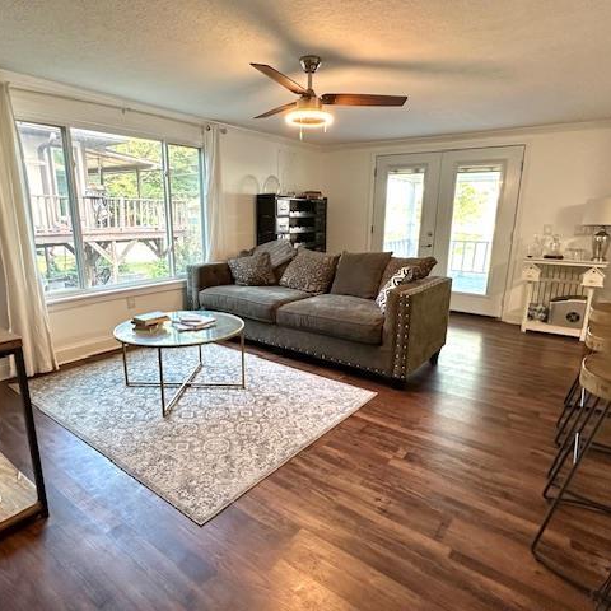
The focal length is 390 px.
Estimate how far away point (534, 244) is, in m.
4.676
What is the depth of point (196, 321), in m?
2.869
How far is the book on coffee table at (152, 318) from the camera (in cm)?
276.2
